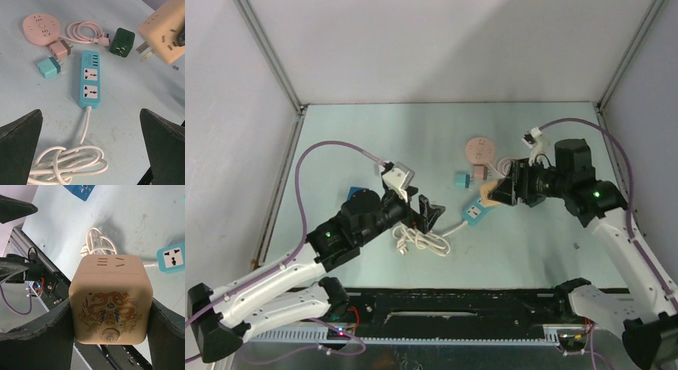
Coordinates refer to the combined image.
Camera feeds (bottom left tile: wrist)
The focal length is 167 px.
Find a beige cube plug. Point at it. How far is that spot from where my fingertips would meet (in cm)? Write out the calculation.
Where the fingertips would meet: at (110, 297), depth ≈ 14.9 cm
Beige cube plug: at (110, 298), depth ≈ 10.8 cm
Ahead = object depth − fingertip depth = 10.8 − 14.9 = -4.1 cm
Right of the fingertips ≈ 0.0 cm
Down from the fingertips ≈ -0.4 cm
Straight-line distance = √(ahead² + right² + down²) = √((-4.1)² + 0.0² + (-0.4)²) = 4.1 cm
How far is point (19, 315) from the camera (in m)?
0.677
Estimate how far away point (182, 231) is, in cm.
34.3
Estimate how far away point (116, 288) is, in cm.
10.5
